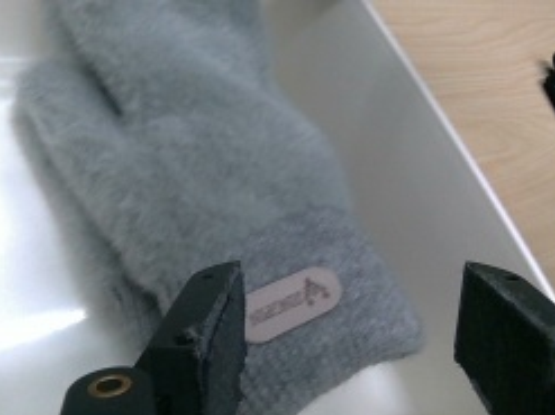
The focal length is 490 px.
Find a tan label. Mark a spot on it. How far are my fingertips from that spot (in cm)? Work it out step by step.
Where the fingertips would meet: at (352, 301), depth ~ 11.4 cm
Tan label: at (295, 299), depth ~ 15.6 cm
Forward = object depth - fingertip depth = 15.6 - 11.4 = 4.2 cm
Right of the fingertips ~ -1.4 cm
Down from the fingertips ~ 0.2 cm
Straight-line distance = sqrt(forward**2 + right**2 + down**2) = sqrt(4.2**2 + (-1.4)**2 + 0.2**2) = 4.4 cm
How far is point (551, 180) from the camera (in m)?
0.378
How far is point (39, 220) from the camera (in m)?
0.207
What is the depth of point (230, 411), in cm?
8.9
